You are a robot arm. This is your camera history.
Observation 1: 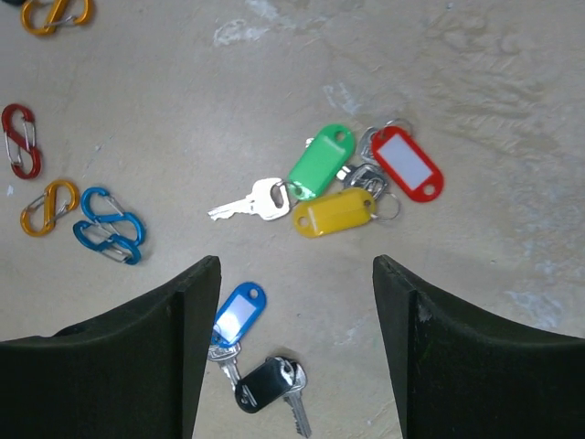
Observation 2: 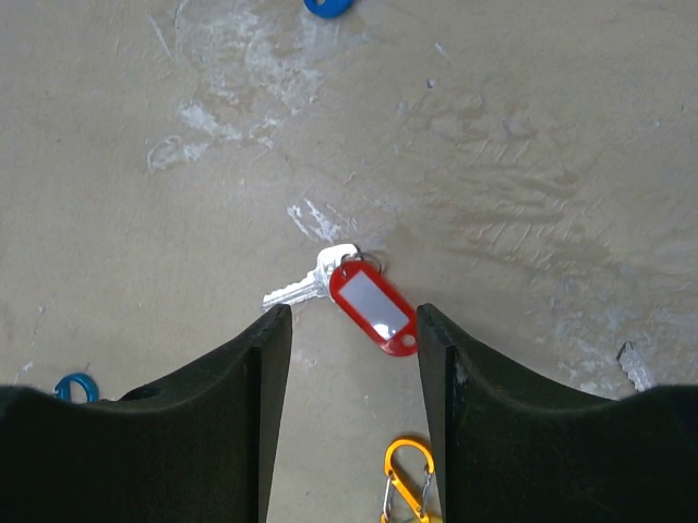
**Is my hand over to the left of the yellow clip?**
yes

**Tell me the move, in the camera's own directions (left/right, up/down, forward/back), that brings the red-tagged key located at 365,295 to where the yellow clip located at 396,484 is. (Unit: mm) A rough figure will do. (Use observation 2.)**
right by 14 / down by 85 / forward by 9

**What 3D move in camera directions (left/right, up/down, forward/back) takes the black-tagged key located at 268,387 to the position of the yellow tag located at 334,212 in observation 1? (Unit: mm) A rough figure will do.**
right by 40 / up by 109 / back by 18

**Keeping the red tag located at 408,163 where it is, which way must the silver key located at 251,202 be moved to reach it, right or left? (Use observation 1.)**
right

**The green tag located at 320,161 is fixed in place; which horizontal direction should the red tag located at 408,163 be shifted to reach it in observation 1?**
left

